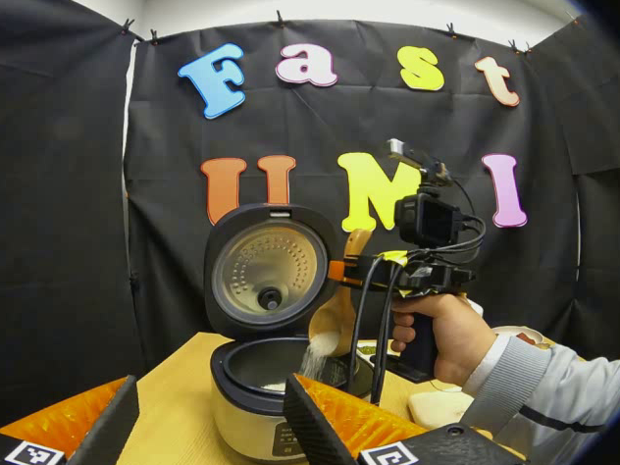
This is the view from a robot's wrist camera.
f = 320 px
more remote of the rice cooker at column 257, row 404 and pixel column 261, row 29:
pixel column 261, row 29
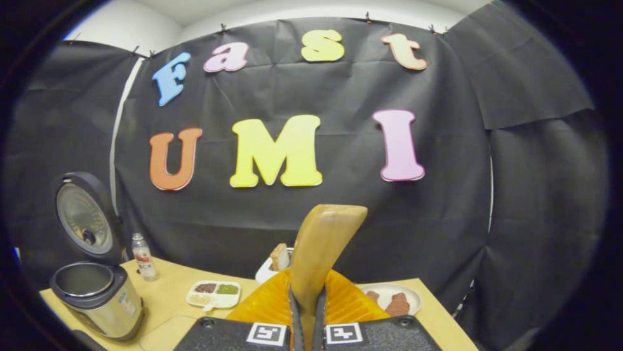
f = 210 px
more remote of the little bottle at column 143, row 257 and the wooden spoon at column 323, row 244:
the little bottle
